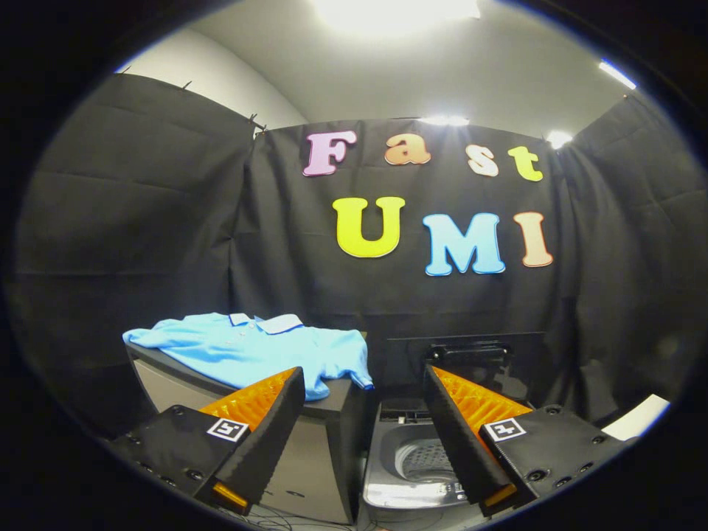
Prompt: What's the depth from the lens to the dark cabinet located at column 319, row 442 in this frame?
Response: 7.8 inches

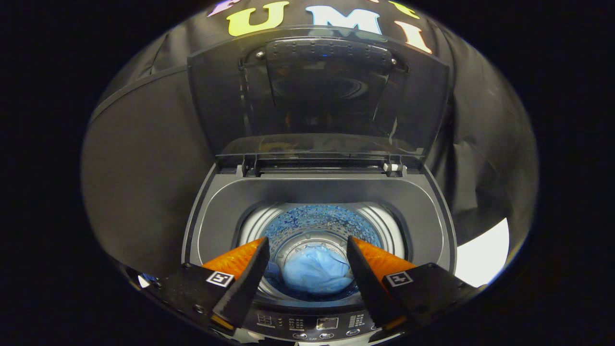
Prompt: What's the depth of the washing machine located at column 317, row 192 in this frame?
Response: 10.0 inches

